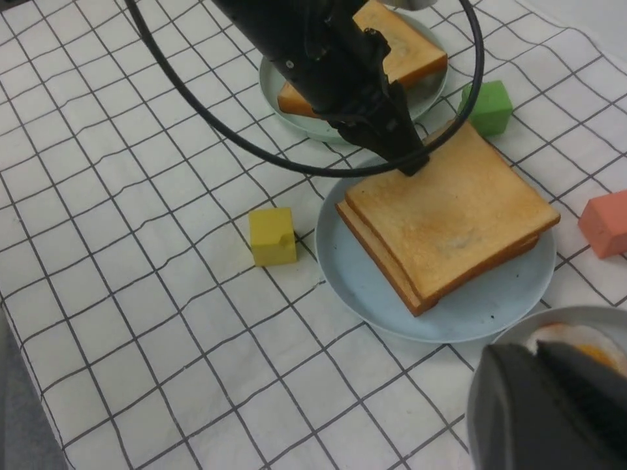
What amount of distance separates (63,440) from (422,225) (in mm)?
310

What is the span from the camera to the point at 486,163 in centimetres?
47.4

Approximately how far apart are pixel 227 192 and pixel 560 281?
11.46 inches

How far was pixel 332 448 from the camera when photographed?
16.12 inches

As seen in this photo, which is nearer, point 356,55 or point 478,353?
point 356,55

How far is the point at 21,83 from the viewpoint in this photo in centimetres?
64.7

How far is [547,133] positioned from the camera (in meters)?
0.556

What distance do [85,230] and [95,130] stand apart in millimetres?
125

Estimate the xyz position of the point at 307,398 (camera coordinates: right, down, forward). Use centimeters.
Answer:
(-0.4, 11.9, 43.0)

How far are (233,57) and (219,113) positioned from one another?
0.272 feet

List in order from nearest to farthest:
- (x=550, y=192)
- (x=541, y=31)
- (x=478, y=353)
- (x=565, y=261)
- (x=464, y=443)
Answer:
(x=464, y=443)
(x=478, y=353)
(x=565, y=261)
(x=550, y=192)
(x=541, y=31)

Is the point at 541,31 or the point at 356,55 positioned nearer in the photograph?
the point at 356,55

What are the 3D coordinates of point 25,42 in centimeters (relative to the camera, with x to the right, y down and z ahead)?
(-33.6, -22.5, 68.7)

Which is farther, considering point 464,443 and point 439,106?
point 439,106

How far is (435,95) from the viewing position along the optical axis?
0.572m

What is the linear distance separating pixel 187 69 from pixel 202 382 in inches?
14.03

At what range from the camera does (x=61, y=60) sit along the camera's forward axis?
0.664m

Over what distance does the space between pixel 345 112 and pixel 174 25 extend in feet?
1.171

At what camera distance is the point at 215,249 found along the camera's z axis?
508mm

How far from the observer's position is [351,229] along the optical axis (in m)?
0.497

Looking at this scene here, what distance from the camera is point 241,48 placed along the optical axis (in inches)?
25.75

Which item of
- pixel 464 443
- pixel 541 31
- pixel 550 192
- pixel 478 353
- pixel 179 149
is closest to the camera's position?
pixel 464 443

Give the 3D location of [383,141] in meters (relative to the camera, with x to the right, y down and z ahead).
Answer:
(0.050, -0.067, 0.428)
